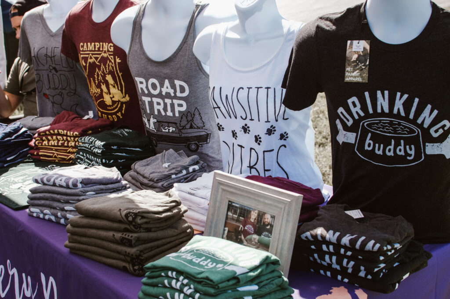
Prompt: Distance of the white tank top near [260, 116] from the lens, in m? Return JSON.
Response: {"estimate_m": 1.758}

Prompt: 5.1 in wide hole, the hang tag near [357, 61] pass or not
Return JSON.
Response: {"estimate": true}

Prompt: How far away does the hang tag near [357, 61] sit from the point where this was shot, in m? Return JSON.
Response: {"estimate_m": 1.525}

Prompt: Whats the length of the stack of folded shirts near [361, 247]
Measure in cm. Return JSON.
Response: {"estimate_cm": 30.2}

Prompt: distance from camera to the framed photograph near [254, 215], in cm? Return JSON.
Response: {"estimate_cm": 150.4}

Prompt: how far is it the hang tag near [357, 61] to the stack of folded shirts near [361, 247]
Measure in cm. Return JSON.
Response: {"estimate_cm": 45.7}

